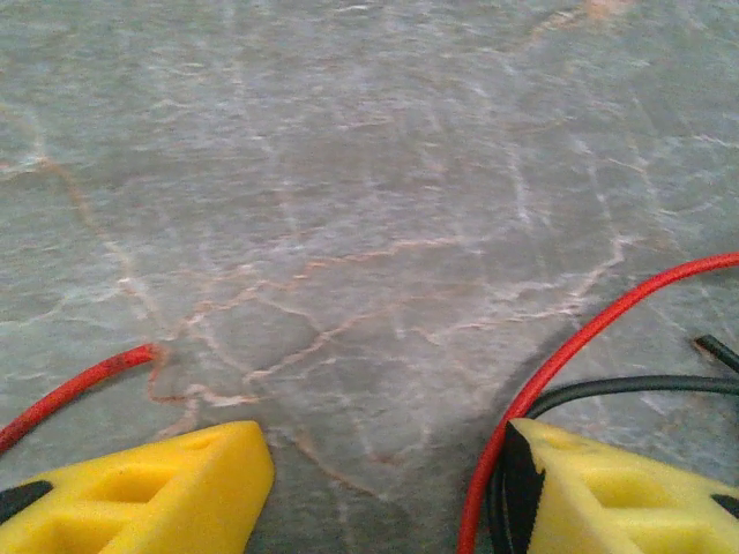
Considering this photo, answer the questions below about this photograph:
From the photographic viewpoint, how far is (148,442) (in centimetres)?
9.2

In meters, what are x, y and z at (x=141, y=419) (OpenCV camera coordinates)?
(-0.046, 0.029, 0.093)

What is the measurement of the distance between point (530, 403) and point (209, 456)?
6.7cm

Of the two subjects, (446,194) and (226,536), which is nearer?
(226,536)

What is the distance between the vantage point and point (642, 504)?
6.8 cm

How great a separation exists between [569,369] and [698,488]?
0.042 meters

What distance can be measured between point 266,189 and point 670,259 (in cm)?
10.1

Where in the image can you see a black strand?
(624, 387)

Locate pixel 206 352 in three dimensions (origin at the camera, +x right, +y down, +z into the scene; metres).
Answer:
(-0.034, 0.016, 0.097)

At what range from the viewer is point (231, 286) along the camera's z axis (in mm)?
101

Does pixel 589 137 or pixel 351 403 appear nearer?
pixel 351 403

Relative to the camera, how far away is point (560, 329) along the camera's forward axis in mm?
106

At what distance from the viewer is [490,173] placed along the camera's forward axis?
11.3 cm

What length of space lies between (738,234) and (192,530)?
0.141 metres

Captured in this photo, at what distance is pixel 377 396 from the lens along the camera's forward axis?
0.324ft

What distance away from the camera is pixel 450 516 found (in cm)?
9.5

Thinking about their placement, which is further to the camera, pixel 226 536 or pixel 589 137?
pixel 589 137

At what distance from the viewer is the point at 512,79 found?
12.0cm
